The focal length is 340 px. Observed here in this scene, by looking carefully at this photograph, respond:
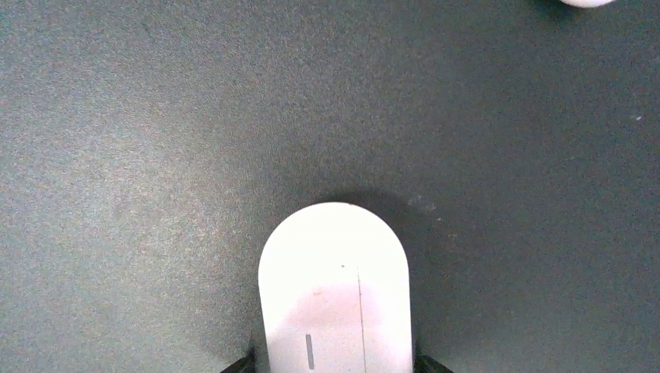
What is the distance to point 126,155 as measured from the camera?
9.6 centimetres

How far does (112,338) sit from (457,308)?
0.109 meters

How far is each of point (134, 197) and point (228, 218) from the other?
28mm

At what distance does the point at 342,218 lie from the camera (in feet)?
0.296

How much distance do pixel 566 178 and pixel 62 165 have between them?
148 millimetres

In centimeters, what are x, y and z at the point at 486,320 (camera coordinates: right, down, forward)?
(5.1, 4.3, 10.7)

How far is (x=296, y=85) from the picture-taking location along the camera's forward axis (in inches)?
3.70

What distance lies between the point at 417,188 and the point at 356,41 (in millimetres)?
45

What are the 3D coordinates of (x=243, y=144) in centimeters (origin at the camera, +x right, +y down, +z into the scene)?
(-2.3, -1.2, 9.6)

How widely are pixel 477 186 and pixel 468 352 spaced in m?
0.055

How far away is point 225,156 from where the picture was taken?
9.7cm

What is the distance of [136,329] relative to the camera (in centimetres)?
10.5

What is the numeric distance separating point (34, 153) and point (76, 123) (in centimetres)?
1.5

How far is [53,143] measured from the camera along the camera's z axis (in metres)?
0.095

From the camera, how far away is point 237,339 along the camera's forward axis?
0.106m

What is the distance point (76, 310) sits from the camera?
0.103 metres

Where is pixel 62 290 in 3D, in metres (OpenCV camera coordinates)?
(-0.081, 0.032, 0.102)

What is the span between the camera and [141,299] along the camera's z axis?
0.338ft
